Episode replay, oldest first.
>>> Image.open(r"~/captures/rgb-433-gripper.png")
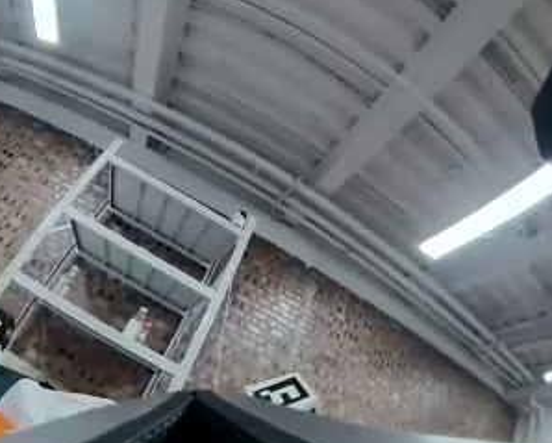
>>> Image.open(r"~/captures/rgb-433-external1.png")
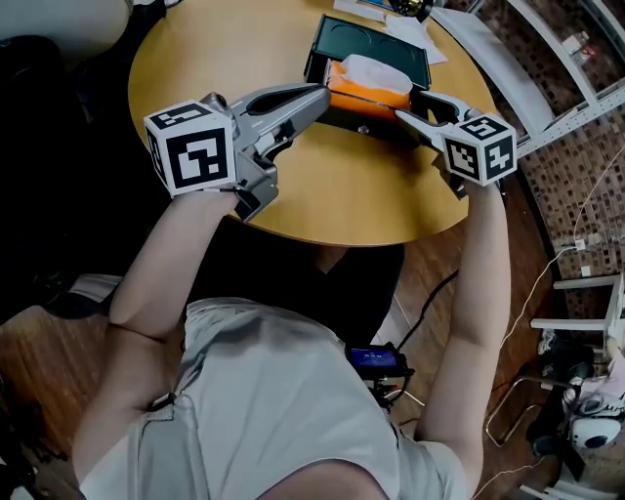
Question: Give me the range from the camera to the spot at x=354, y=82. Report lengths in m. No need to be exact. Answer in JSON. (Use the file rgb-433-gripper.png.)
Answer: {"answer_m": 2.0}

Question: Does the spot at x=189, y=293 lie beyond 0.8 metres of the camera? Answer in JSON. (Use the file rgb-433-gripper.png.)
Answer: {"answer": true}

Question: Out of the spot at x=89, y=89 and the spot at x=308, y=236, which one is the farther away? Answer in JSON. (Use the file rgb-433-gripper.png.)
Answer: {"answer": "spot at x=308, y=236"}

